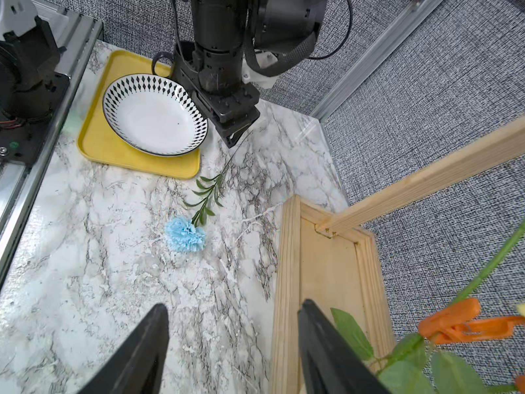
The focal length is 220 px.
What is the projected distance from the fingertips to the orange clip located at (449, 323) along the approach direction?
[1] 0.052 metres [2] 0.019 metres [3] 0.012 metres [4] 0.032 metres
1
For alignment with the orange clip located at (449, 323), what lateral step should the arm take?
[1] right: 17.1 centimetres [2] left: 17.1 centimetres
1
